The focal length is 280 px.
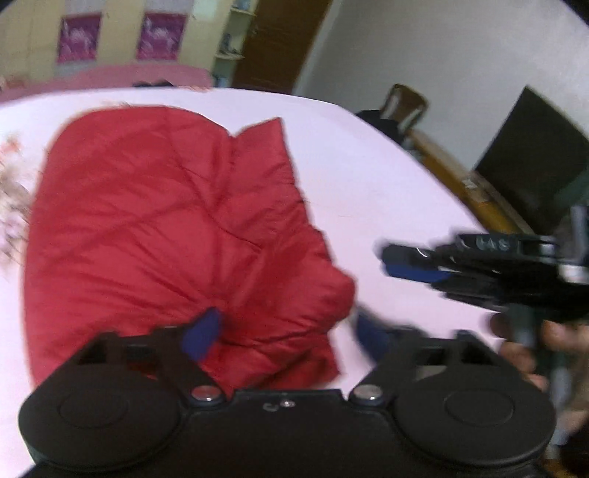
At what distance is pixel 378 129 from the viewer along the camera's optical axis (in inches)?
76.05

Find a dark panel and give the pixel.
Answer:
(533,157)

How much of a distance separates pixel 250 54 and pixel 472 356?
3.15 metres

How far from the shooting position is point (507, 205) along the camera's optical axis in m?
1.12

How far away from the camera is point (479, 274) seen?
15.8 cm

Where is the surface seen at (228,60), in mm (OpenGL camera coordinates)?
(-613, 1917, -2287)

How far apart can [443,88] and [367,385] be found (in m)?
2.29

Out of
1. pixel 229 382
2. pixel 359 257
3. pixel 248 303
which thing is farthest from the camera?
pixel 359 257

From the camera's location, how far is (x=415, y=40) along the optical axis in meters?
1.63

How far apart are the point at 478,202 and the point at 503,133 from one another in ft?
1.45

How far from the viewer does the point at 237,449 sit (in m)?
0.04

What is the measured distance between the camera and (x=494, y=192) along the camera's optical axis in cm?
117.7

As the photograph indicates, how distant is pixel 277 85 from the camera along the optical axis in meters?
2.85

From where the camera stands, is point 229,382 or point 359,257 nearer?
point 229,382

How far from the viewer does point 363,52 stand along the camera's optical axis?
6.939 ft

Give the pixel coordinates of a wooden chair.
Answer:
(405, 104)

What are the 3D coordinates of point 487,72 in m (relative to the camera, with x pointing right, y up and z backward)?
(1.388, 1.223, -1.227)

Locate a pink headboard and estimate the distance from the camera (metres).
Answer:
(110,79), 1.125 metres

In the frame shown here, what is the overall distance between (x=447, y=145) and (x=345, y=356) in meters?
2.05

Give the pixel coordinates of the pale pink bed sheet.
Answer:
[368, 176]

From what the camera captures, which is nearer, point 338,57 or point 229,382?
point 229,382

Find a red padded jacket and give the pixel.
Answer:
[165,228]
